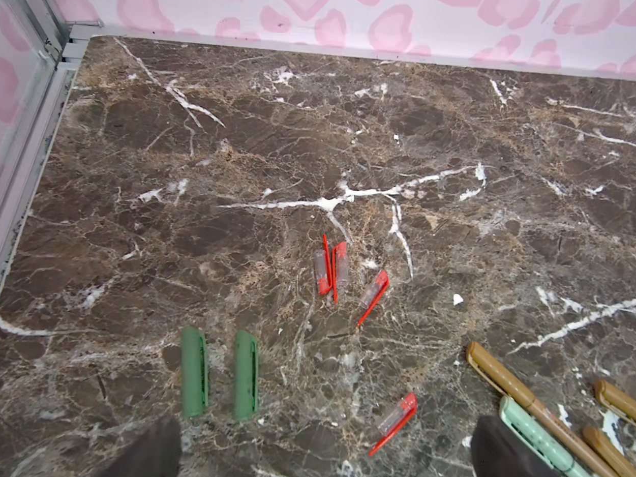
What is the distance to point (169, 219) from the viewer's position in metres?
0.305

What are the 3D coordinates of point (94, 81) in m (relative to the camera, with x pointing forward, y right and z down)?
(0.361, -0.231, -0.152)

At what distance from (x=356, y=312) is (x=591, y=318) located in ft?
0.725

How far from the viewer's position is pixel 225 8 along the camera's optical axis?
1.339 feet

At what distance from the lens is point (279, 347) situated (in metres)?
0.270

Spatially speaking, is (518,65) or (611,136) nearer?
(611,136)

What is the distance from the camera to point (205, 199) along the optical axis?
0.317m

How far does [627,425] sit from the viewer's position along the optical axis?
0.271 meters

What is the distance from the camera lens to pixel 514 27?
1.429ft

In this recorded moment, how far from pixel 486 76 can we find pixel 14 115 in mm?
555

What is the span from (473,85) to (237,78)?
0.288 m

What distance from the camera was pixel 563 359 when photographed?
28.8 cm

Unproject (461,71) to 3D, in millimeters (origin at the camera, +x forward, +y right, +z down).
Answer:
(431, 183, -199)

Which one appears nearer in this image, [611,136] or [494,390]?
[494,390]

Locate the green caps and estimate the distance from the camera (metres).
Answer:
[194, 381], 0.244 metres

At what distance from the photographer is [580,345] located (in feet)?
0.969

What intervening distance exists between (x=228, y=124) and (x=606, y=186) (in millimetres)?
422

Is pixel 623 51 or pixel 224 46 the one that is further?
pixel 623 51
